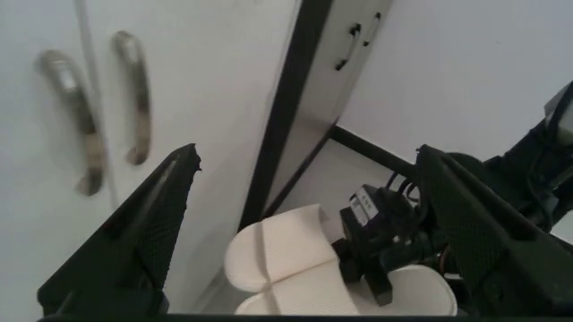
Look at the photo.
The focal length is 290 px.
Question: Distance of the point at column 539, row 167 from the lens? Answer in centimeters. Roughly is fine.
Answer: 30 centimeters

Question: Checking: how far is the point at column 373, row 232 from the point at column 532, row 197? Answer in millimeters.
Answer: 168 millimeters

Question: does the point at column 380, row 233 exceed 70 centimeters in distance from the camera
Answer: no

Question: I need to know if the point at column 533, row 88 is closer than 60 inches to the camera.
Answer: yes

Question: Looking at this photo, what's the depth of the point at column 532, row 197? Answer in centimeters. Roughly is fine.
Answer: 30 centimeters

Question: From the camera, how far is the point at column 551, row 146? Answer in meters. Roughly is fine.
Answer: 0.29 meters

